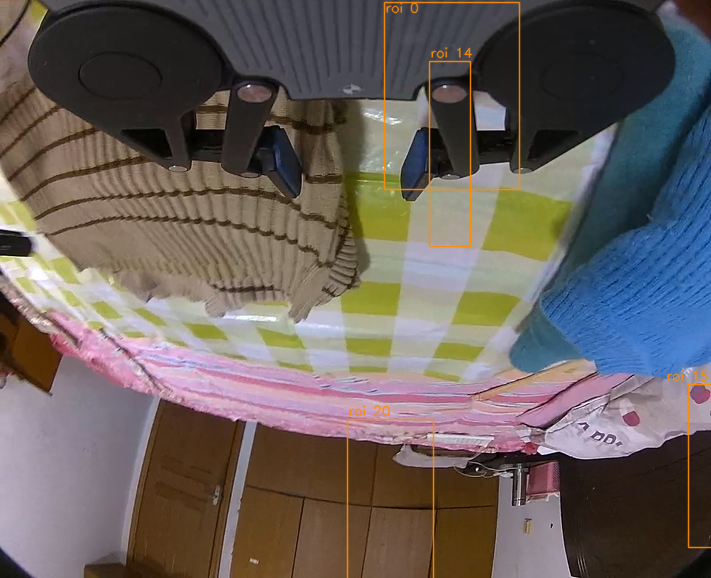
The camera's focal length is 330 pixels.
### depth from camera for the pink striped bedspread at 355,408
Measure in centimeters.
Estimated at 69.0 cm.

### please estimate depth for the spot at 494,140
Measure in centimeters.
9.0 cm or so.

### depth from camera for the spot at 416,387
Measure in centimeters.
Depth: 55.0 cm.

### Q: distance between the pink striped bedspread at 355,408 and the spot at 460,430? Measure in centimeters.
About 36.4 cm, straight-line.

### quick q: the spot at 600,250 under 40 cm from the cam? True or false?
true

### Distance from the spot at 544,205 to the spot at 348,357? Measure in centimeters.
My estimate is 32.9 cm.

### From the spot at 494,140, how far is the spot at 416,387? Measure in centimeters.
Straight line: 52.7 cm.

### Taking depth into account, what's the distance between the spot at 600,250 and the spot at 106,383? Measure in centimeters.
It's about 296.1 cm.

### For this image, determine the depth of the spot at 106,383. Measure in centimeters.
Looks like 200.3 cm.

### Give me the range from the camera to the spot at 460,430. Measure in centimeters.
Looks like 83.0 cm.

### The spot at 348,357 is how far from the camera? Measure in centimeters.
Looks like 44.6 cm.

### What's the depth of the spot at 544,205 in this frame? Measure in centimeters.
It's about 19.5 cm away.

